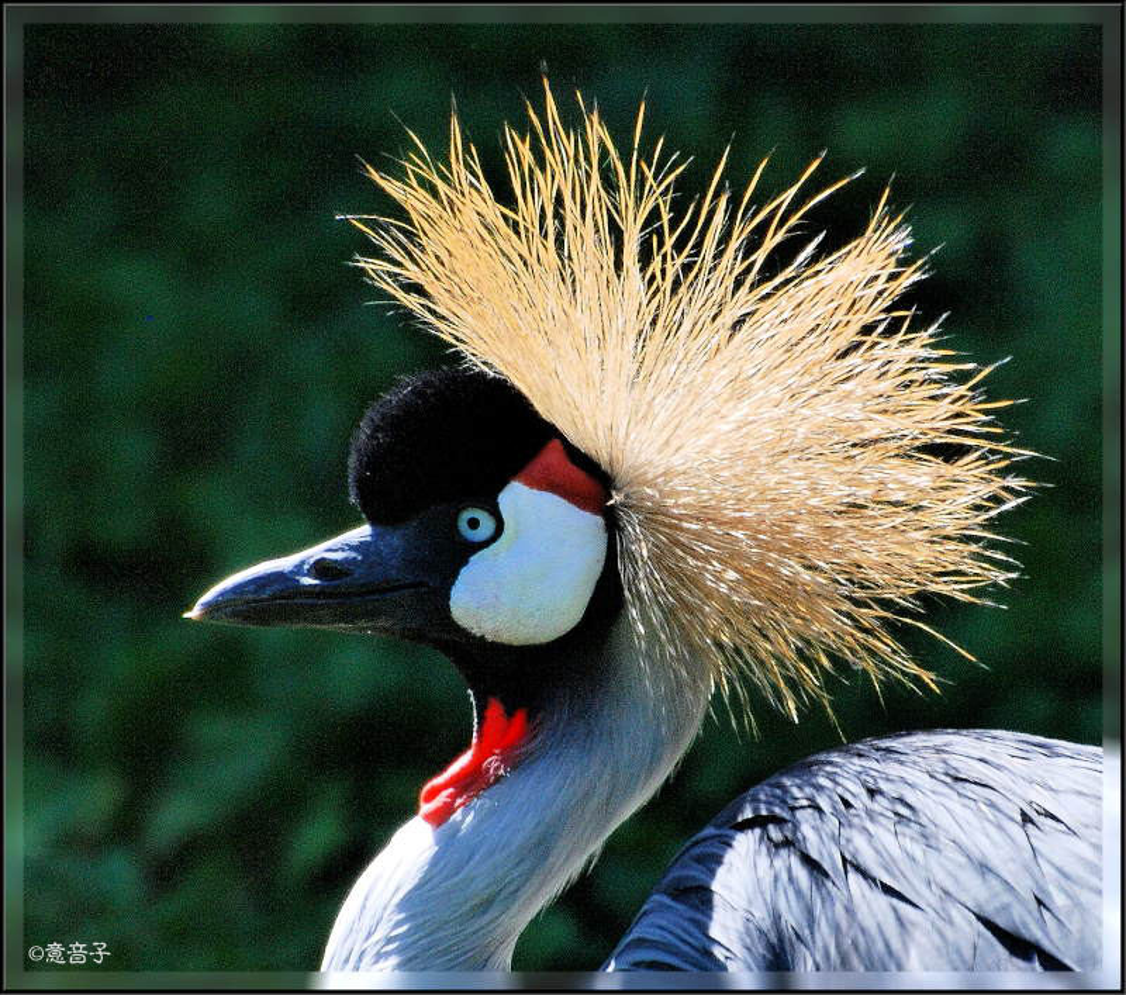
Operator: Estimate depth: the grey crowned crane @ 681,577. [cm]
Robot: 73.2 cm.
